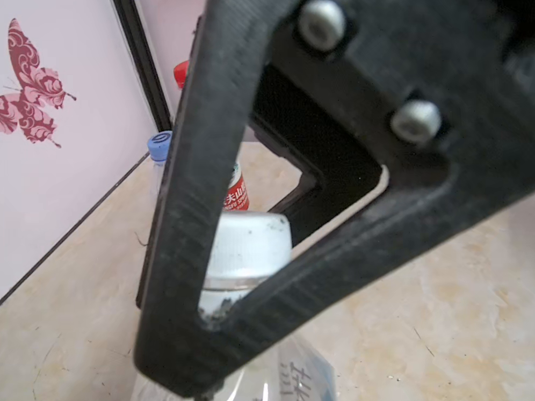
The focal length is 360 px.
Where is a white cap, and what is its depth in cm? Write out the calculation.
Position in the image: (251, 253)
Edges: (248, 211), (248, 278)
Span in pixels = 278 - 211 = 67 px
True span ≈ 1.3 cm
Distance = focal length × true span / span in pixels = 360 × 1.3 / 67 = 7.0 cm
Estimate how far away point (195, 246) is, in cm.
6.2
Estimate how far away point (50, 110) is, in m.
0.63
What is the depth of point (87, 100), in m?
0.69
